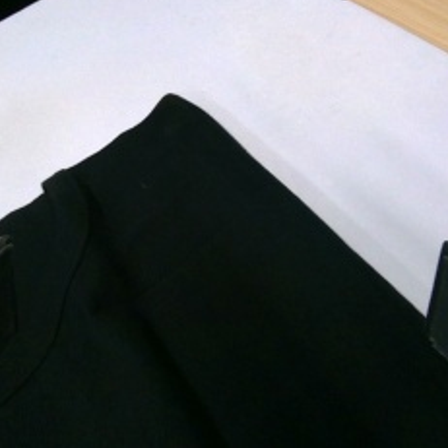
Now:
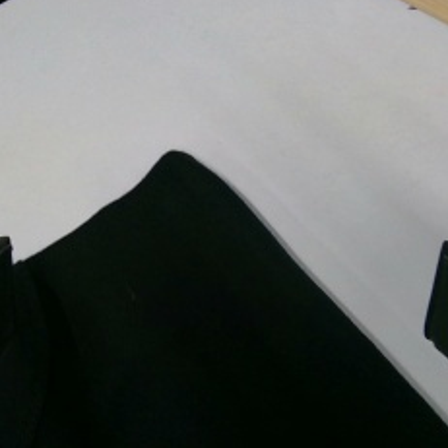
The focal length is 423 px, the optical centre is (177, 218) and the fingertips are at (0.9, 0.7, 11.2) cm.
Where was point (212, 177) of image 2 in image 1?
[200, 113]
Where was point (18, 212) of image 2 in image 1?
[58, 142]
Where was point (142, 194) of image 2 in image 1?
[148, 126]
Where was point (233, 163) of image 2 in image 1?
[214, 102]
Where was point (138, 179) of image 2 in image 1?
[145, 114]
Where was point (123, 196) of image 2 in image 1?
[133, 127]
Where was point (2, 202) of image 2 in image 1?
[47, 137]
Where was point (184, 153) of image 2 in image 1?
[179, 96]
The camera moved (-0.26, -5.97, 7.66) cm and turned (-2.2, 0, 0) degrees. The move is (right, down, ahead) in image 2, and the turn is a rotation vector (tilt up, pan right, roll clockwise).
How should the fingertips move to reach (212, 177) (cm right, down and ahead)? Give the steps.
In image 1: (200, 113)
Lens distortion: small
Without the rotation = (200, 113) rotated by (2.2, 0, 0) degrees = (200, 96)
Disparity in y = 96 - 177 = -81 px
Pixels from centre = 96 - 218 = -122 px
Depth = (focal length * move down - pixels from centre * move ahead) / disparity = (423 * (-5.97) - (-122) * 7.66) / (-81) = (-2525.31 - (-934.52)) / (-81) = -1590.79 / (-81) = 19.6 cm
Right of the camera = (x - centre x) * depth / focal length = (212 - 177) * 19.6 / 423 = 1.6 cm
Down from the camera = (y - centre y) * depth / focal length = (177 - 218) * 19.6 / 423 = -1.9 cm
Offset = (right, down, depth) - fingertips = (1.6, -1.9, 19.6) - (0.9, 0.7, 11.2) = (0.7, -2.6, 8.4) cm
Would closing now pinch that exact spot? no
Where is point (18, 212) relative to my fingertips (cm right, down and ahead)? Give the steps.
In image 1: (58, 142)
Lens distortion: small
Without the rotation = (58, 142) rotated by (2.2, 0, 0) degrees = (57, 125)
Disparity in y = 125 - 212 = -87 px
Pixels from centre = 125 - 218 = -93 px
Depth = (focal length * move down - pixels from centre * move ahead) / disparity = (423 * (-5.97) - (-93) * 7.66) / (-87) = (-2525.31 - (-712.38)) / (-87) = -1812.93 / (-87) = 20.8 cm
Right of the camera = (x - centre x) * depth / focal length = (18 - 177) * 20.8 / 423 = -7.8 cm
Down from the camera = (y - centre y) * depth / focal length = (212 - 218) * 20.8 / 423 = -0.3 cm
Offset = (right, down, depth) - fingertips = (-7.8, -0.3, 20.8) - (0.9, 0.7, 11.2) = (-8.7, -1.0, 9.6) cm
Would closing now pinch that exact spot? no
